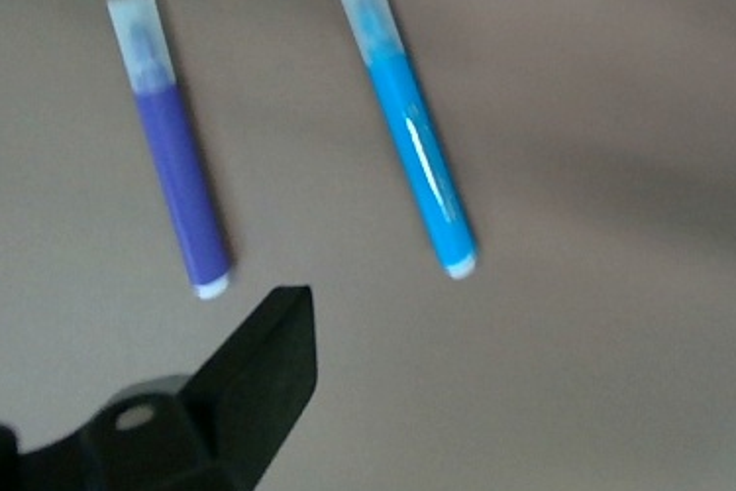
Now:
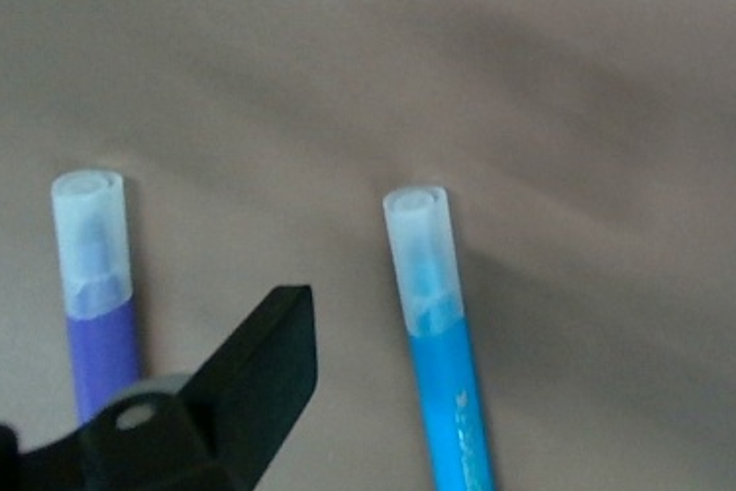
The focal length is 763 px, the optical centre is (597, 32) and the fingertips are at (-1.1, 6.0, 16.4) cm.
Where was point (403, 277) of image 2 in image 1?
[354, 25]
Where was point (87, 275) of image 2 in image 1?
[142, 63]
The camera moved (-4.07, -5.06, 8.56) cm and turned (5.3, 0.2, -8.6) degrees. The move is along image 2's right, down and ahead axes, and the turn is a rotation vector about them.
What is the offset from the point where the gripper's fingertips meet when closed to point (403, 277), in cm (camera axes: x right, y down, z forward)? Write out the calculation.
Match in image 1: (354, 25)
Lens distortion: small
Without the rotation = (354, 25) rotated by (-5.3, -0.2, 8.6) degrees = (349, 59)
Parallax in y = 59 - 277 = -218 px
Pixels from centre = 59 - 32 = 27 px
Depth = (focal length * move down - pixels from centre * move ahead) / parallax = (763 * (-5.06) - 27 * 8.56) / (-218) = (-3860.78 - 231.12) / (-218) = -4091.9 / (-218) = 18.8 cm
Right of the camera = (x - centre x) * depth / focal length = (403 - 597) * 18.8 / 763 = -4.8 cm
Down from the camera = (y - centre y) * depth / focal length = (277 - 32) * 18.8 / 763 = 6.0 cm
From the fingertips = (right, down, depth) - fingertips = (-4.8, 6.0, 18.8) - (-1.1, 6.0, 16.4) = (-3.7, 0.0, 2.4) cm
Would the fingertips close on that exact spot? no
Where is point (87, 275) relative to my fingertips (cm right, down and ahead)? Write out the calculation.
Match in image 1: (142, 63)
Lens distortion: small
Without the rotation = (142, 63) rotated by (-5.3, -0.2, 8.6) degrees = (132, 65)
Parallax in y = 65 - 275 = -210 px
Pixels from centre = 65 - 32 = 33 px
Depth = (focal length * move down - pixels from centre * move ahead) / parallax = (763 * (-5.06) - 33 * 8.56) / (-210) = (-3860.78 - 282.48) / (-210) = -4143.26 / (-210) = 19.7 cm
Right of the camera ≈ -13.4 cm
Down from the camera ≈ 6.4 cm
From the fingertips = (right, down, depth) - fingertips = (-13.4, 6.4, 19.7) - (-1.1, 6.0, 16.4) = (-12.3, 0.4, 3.3) cm
Would the fingertips close on that exact spot? no
